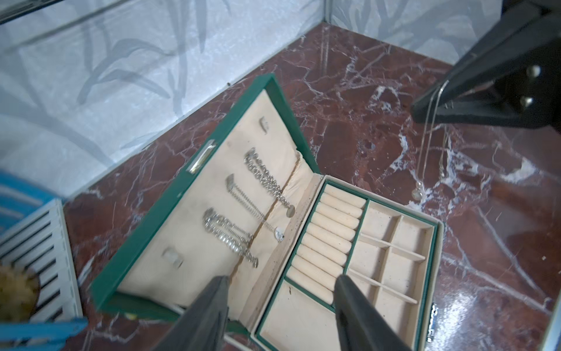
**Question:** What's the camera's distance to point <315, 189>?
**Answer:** 30.9cm

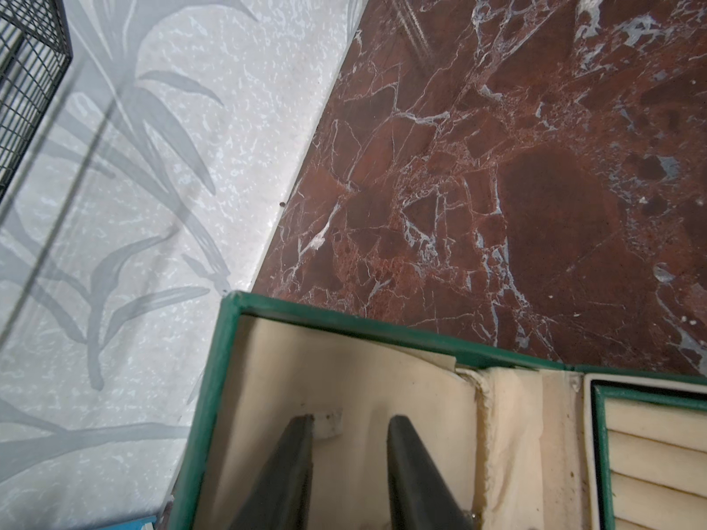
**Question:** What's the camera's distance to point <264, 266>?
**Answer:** 44.8cm

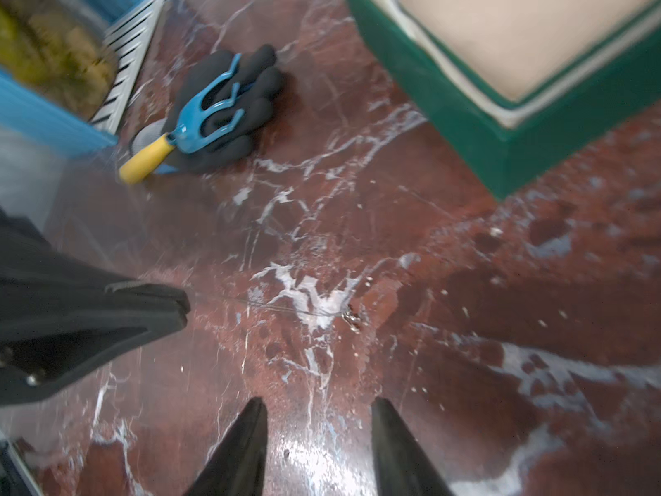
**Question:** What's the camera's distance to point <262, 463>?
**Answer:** 9.5cm

